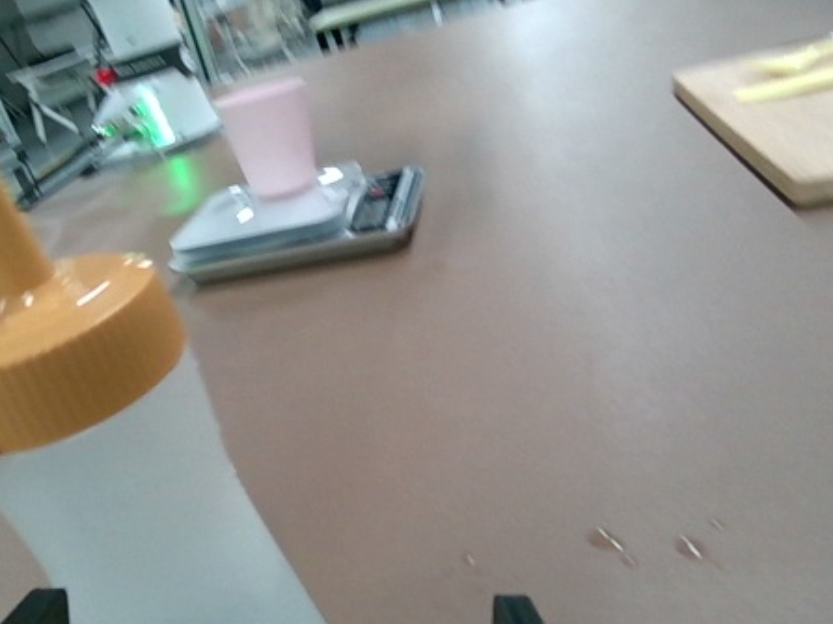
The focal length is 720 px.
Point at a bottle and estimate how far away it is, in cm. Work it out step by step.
Location: (153, 539)
Edges: (4, 517), (213, 415)
Size in the image = √((213 − 4)² + (517 − 415)²) = 233 px
Physical size ≈ 4.9 cm
Distance from the camera = focal length × physical size ÷ size in the image = 720 × 4.9 ÷ 233 = 15.1 cm
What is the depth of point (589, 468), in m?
0.29
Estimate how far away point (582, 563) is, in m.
0.25
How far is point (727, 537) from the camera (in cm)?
24.5
